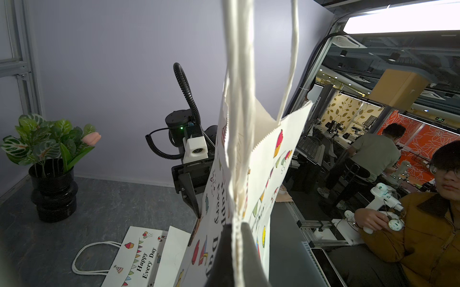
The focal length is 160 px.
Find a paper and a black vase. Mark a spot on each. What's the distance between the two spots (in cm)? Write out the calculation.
Paper: at (175, 248), depth ≈ 57.1 cm
Black vase: at (55, 189), depth ≈ 49.2 cm
Difference across the image ≈ 40.2 cm
Depth difference = 57.1 - 49.2 = 7.9 cm
Total distance = √(difference across the image² + depth difference²) = √(40.2² + 7.9²) = 41.0 cm
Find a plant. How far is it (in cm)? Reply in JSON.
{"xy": [48, 140], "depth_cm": 45.7}
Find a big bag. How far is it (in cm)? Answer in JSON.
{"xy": [248, 178], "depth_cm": 10.4}
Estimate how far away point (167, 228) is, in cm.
64.4
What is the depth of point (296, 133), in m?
0.161
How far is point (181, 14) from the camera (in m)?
0.561
